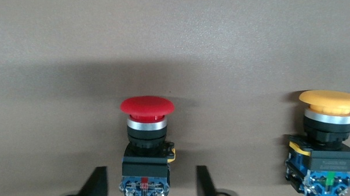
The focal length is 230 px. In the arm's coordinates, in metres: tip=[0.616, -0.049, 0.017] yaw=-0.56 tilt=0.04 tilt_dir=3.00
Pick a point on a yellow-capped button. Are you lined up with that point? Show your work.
Yellow-capped button: at (324, 145)
Spot straight below the gripper: (151, 175)
Offset right in the image ~ 0.121 m
Offset up in the image ~ 0.024 m
Image right, in the arm's axes = (cos(yaw), sin(yaw)) = (cos(-0.56), sin(-0.56)) = (0.847, -0.531)
Image up, in the arm's axes = (-sin(yaw), cos(yaw)) = (0.531, 0.847)
Move = offset right * image right + offset up * image up = 0.121 * (0.847, -0.531) + 0.024 * (0.531, 0.847) = (0.115, -0.044) m
Target = tip + move = (0.616, -0.049) + (0.115, -0.044) = (0.731, -0.093) m
Distance to move = sqrt(0.115**2 + (-0.044)**2) = 0.123 m
Lined up (within 0.02 m)? 0.123 >= 0.02, so no
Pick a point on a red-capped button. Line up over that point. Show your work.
Red-capped button: at (148, 145)
Spot straight below the gripper: (151, 175)
Offset right in the image ~ -0.001 m
Offset up in the image ~ 0.026 m
Image right, in the arm's axes = (cos(yaw), sin(yaw)) = (cos(-0.56), sin(-0.56)) = (0.847, -0.531)
Image up, in the arm's axes = (-sin(yaw), cos(yaw)) = (0.531, 0.847)
Move = offset right * image right + offset up * image up = -0.001 * (0.847, -0.531) + 0.026 * (0.531, 0.847) = (0.013, 0.023) m
Target = tip + move = (0.616, -0.049) + (0.013, 0.023) = (0.629, -0.026) m
Distance to move = sqrt(0.013**2 + 0.023**2) = 0.026 m
Lined up to begin with (within 0.02 m)? 0.026 >= 0.02, so no
